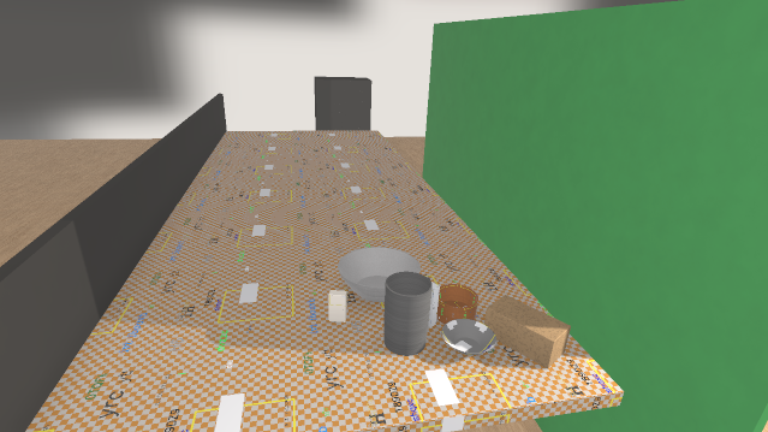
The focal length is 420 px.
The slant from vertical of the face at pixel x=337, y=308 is 0°.
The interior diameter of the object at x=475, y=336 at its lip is 82 millimetres.
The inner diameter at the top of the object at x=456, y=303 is 70 millimetres.
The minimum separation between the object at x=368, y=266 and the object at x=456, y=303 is 41 millimetres.
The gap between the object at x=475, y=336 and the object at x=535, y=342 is 9 millimetres.
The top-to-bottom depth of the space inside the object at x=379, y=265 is 48 millimetres.
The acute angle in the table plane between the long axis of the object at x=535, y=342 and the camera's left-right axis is 46°.
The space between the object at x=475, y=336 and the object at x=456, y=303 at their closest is 9 millimetres.
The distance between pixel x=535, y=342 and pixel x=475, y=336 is 94 millimetres.
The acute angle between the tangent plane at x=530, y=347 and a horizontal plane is 90°.
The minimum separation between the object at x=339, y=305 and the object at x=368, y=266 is 28 millimetres.
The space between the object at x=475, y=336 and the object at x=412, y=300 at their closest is 22 millimetres.
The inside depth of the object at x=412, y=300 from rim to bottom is 106 millimetres.
